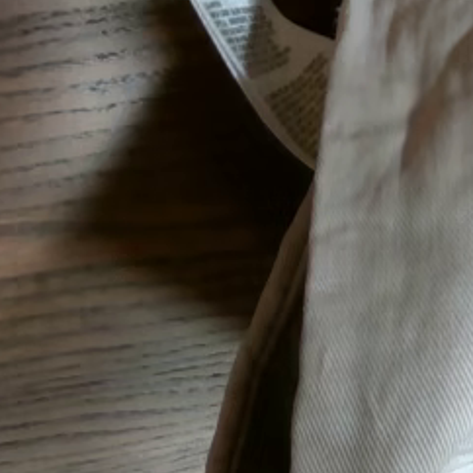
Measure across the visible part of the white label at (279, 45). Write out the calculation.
Physical span: about 2.2 cm
Endpoints: (233, 75), (306, 29)
Span in the image = sqrt((306 - 233)^2 + (75 - 29)^2) = 86 px
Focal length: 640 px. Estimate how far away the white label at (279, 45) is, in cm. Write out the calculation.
Depth = focal length * physical span / span in the image = 640 * 2.2 / 86 = 16.4 cm
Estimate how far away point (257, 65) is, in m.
0.161
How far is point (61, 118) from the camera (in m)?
0.149
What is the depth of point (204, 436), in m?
0.190
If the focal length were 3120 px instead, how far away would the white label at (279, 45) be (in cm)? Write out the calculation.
Depth = focal length * physical span / span in the image = 3120 * 2.2 / 86 = 79.8 cm
